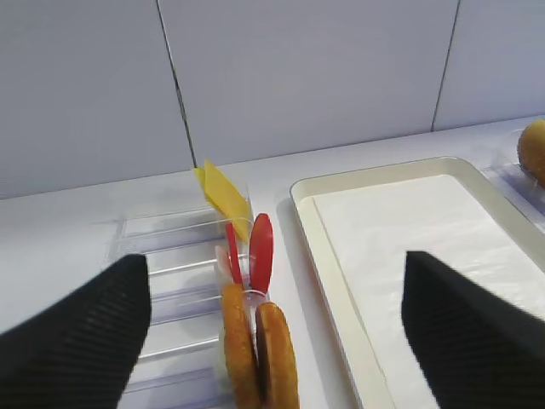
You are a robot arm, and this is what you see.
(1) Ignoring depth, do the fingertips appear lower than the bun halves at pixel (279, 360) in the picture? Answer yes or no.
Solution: No.
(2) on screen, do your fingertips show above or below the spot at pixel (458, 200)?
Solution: Below.
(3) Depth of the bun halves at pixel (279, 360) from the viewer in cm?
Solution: 28.5 cm.
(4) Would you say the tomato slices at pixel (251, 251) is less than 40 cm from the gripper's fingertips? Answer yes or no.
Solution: Yes.
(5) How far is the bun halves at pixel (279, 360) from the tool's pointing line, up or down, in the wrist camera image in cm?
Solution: Down: 14.4 cm.
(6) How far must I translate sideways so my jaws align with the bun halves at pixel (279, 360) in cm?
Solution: Right: 0.4 cm.
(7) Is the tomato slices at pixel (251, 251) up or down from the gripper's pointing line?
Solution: Down.
